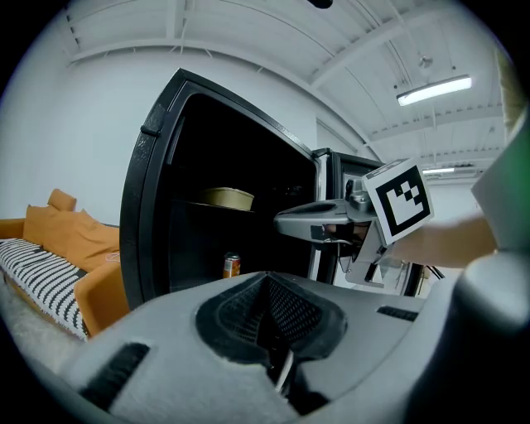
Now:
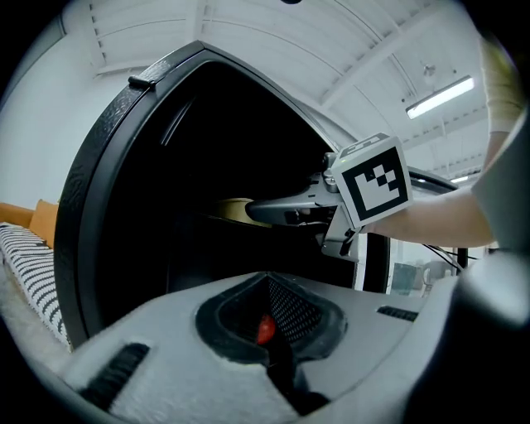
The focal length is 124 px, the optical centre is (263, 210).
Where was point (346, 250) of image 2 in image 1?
moved
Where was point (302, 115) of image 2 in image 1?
[273, 128]
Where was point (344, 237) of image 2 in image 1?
moved
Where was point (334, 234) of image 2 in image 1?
moved
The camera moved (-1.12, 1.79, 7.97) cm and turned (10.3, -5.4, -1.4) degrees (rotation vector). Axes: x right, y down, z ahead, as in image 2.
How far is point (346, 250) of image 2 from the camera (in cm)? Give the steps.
Match in image 1: it moved, so can't triangulate
Estimated depth: about 15.4 cm
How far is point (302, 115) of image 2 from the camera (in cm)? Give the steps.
Match in image 1: (273, 128)
Lens distortion: too large to triangulate
Estimated depth: about 13.7 cm
